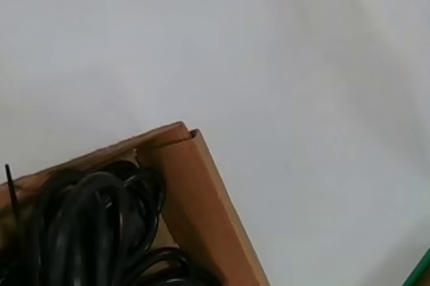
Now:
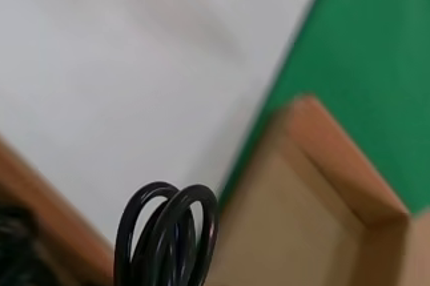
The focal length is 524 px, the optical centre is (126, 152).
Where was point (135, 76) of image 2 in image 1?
[334, 164]
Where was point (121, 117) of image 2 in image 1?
[312, 203]
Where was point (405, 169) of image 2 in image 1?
out of view
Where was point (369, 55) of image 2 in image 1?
out of view
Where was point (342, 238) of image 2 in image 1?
out of view
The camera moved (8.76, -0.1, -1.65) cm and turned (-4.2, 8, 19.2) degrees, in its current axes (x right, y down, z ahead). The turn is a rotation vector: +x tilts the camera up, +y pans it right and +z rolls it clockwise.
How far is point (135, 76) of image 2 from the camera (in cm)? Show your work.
Match in image 1: (334, 164)
Lens distortion: small
Corrected for the turn = (334, 164) rotated by (4.2, -8, -19.2) degrees = (242, 72)
Disparity in x = 242 - 135 = 107 px
Pixels from centre = 242 - 126 = 116 px
Depth = (focal length · move right - pixels from centre · move ahead) / disparity = (524 · 8.76 - 116 · (-1.65)) / 107 = (4590.24 - (-191.4)) / 107 = 4781.64 / 107 = 44.7 cm
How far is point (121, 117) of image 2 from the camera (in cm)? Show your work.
Match in image 1: (312, 203)
Lens distortion: small
Corrected for the turn = (312, 203) rotated by (4.2, -8, -19.2) degrees = (234, 114)
Disparity in x = 234 - 121 = 113 px
Pixels from centre = 234 - 126 = 108 px
Depth = (focal length · move right - pixels from centre · move ahead) / disparity = (524 · 8.76 - 108 · (-1.65)) / 113 = (4590.24 - (-178.2)) / 113 = 4768.44 / 113 = 42.2 cm
